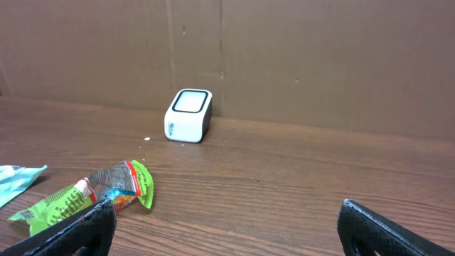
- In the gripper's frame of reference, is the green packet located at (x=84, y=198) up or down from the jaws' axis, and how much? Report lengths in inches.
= down: 5.1
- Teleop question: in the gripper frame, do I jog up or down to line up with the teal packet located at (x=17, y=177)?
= down
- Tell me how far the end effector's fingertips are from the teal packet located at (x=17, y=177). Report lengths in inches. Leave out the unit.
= 17.1
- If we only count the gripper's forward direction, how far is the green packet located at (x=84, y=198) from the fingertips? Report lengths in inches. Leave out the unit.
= 5.9
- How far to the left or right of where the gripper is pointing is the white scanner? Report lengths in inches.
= left: 3.2
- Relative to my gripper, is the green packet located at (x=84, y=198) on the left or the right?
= left
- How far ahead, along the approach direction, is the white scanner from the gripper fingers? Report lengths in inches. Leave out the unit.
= 15.8
